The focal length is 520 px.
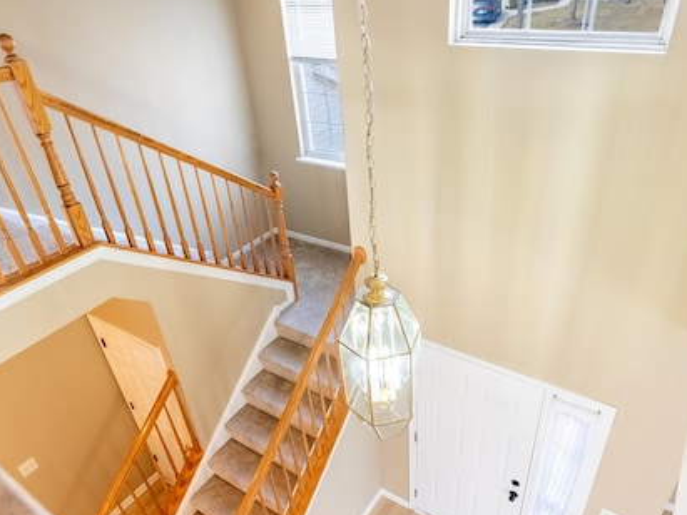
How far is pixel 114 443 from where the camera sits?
5.21 metres

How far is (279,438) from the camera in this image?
3009mm

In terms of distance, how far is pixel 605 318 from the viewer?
271cm

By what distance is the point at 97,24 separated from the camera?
13.0 feet

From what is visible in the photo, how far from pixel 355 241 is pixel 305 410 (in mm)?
1403

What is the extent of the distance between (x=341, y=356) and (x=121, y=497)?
166 inches

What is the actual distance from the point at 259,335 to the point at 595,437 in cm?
260

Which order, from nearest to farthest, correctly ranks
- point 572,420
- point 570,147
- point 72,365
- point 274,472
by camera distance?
point 570,147, point 572,420, point 274,472, point 72,365

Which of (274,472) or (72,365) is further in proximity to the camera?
(72,365)

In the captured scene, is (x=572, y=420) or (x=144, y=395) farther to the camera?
(x=144, y=395)

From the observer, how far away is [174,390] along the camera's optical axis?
3.92 meters

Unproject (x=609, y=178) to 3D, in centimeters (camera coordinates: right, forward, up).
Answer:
(122, 239, 36)

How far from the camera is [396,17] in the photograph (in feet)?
8.76

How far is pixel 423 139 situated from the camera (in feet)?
9.34

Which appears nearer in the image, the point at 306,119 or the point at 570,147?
the point at 570,147

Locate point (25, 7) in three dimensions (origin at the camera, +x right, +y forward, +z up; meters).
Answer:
(-2.04, 3.56, 1.60)

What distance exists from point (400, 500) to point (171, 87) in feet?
13.5

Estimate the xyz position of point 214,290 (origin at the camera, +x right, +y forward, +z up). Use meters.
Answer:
(-0.94, 3.85, -0.25)

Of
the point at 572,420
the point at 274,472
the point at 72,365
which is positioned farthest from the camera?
the point at 72,365

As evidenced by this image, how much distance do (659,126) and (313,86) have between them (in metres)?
3.30

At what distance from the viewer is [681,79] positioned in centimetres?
207

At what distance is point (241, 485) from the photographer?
3983 millimetres

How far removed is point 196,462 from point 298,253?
7.15 ft
